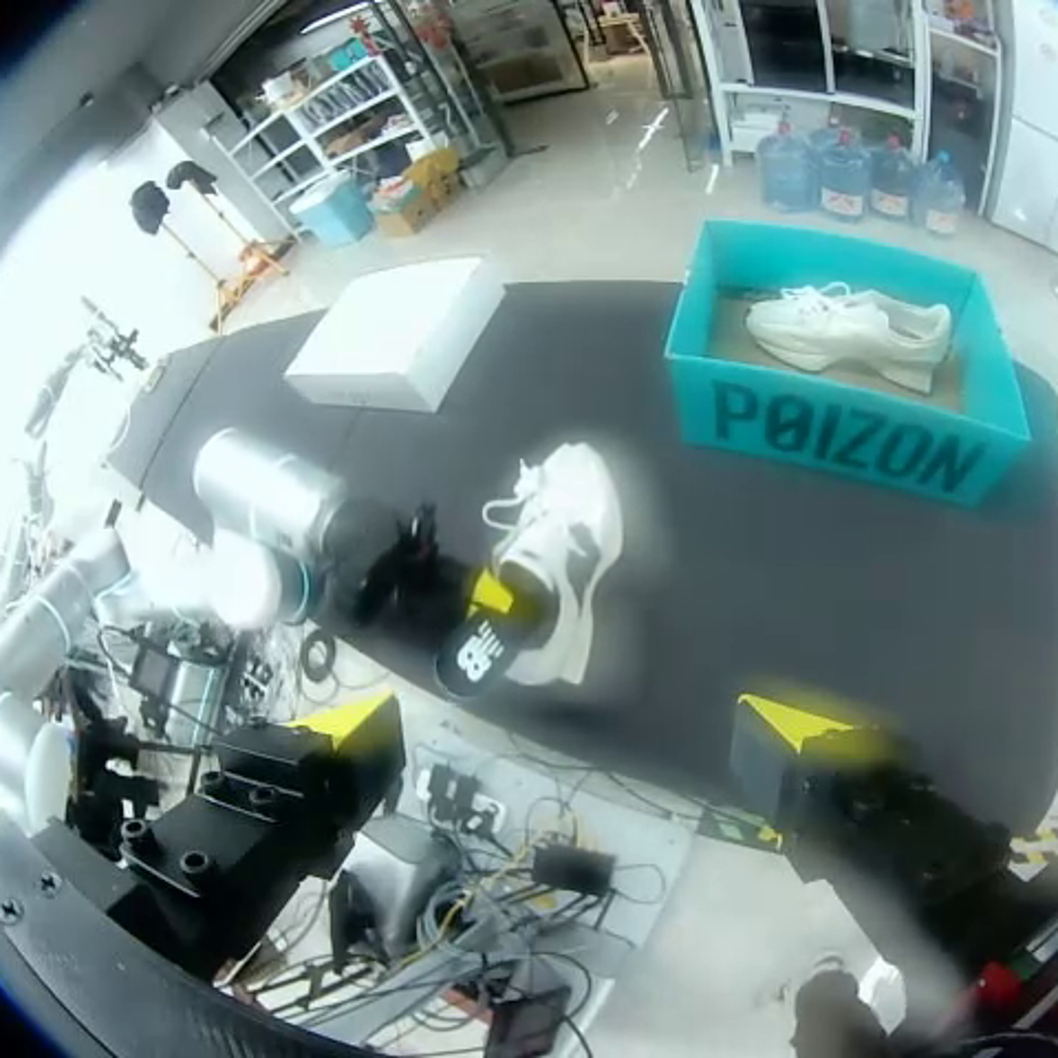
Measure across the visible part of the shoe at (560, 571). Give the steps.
Real size ≈ 24.9 cm
Endpoints: (544, 463), (578, 681)
Apparent size = √((578 − 544)² + (681 − 463)²) = 221 px
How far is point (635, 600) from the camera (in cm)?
51.4
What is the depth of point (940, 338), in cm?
40.3
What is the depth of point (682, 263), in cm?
175.7
